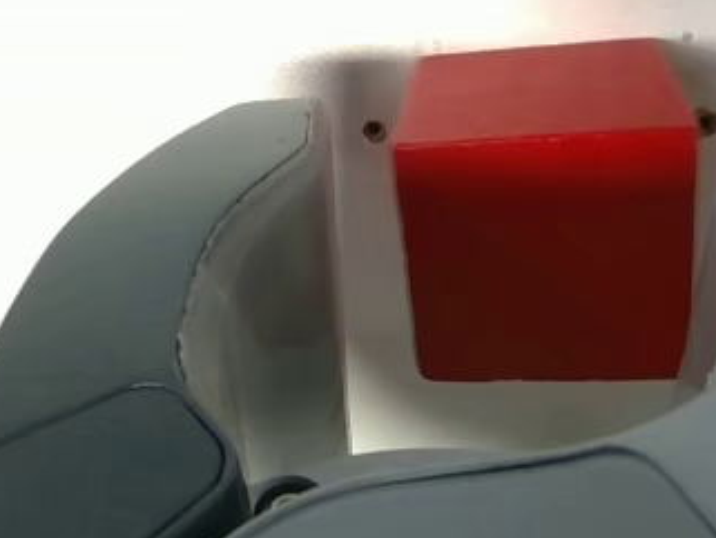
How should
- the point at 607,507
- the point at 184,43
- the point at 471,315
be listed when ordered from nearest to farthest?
the point at 607,507 → the point at 471,315 → the point at 184,43

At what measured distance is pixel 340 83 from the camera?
6.18 inches

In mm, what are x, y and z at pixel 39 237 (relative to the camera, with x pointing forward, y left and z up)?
(185, 69, 7)

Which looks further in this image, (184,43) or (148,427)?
(184,43)

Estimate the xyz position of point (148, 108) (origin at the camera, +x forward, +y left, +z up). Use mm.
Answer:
(166, 41, 31)

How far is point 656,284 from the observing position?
0.123m

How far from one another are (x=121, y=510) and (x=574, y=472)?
34 mm

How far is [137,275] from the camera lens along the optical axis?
89mm

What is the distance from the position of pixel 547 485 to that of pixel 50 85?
13.7 centimetres

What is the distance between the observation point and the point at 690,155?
11.3cm

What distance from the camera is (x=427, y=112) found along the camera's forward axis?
0.419ft

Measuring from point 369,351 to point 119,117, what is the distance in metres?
0.071

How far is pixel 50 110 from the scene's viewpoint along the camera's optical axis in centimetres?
16.9

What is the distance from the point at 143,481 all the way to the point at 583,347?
0.078 metres

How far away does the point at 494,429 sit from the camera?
7.60 inches

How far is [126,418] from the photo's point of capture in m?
0.075

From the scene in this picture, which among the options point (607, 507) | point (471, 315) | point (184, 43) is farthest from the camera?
point (184, 43)

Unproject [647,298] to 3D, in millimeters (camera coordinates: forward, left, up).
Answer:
(124, -40, -4)

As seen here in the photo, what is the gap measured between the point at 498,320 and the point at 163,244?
0.056 meters

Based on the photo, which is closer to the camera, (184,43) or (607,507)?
(607,507)

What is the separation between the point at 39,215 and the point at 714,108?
134mm

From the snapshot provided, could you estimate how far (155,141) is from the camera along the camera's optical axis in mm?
169
